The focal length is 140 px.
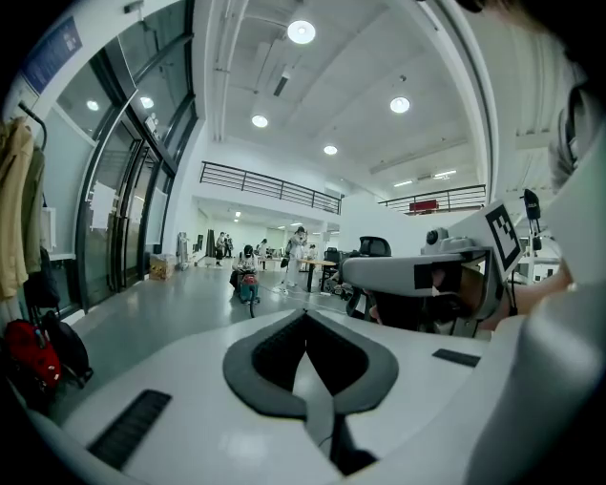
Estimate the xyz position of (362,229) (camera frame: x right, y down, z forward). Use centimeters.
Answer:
(242.1, -52.5, 563.7)

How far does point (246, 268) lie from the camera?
2.78m

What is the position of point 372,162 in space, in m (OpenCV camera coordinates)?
(3.801, -4.352, 6.814)

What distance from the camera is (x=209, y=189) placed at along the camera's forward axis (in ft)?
14.51

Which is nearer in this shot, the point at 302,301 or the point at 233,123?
the point at 302,301

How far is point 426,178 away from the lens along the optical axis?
630.3 cm

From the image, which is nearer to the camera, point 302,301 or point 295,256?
point 302,301

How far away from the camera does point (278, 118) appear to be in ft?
14.53

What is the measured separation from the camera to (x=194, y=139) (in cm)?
305.9

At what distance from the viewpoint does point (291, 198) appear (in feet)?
19.45

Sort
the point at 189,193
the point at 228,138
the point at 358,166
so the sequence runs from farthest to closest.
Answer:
the point at 358,166 → the point at 228,138 → the point at 189,193

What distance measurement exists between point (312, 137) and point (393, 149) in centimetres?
388.9

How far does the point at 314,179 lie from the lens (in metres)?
6.54

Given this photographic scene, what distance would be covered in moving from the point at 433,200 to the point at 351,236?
386.3cm

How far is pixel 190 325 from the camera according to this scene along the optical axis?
4.462 feet

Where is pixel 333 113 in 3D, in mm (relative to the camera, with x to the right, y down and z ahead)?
(1105, -4707, 4116)

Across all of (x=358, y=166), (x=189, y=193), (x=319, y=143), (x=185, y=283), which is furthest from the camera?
(x=358, y=166)

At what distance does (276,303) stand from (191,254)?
4.64 metres

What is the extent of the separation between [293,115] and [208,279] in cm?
608.8

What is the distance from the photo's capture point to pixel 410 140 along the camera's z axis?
4.61 m

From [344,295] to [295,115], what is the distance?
618.1 cm

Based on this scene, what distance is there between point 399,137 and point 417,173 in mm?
3086

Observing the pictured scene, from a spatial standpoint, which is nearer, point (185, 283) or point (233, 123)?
point (185, 283)
